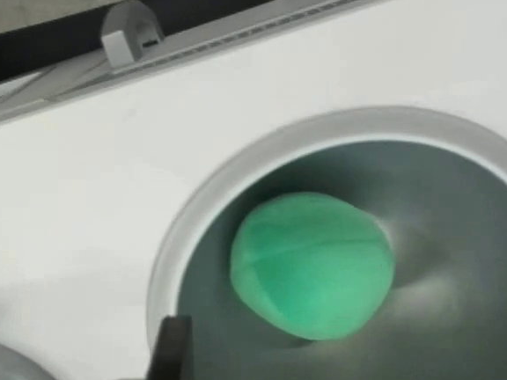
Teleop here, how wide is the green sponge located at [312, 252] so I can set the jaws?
0.063 m.

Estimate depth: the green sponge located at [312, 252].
0.236 m.

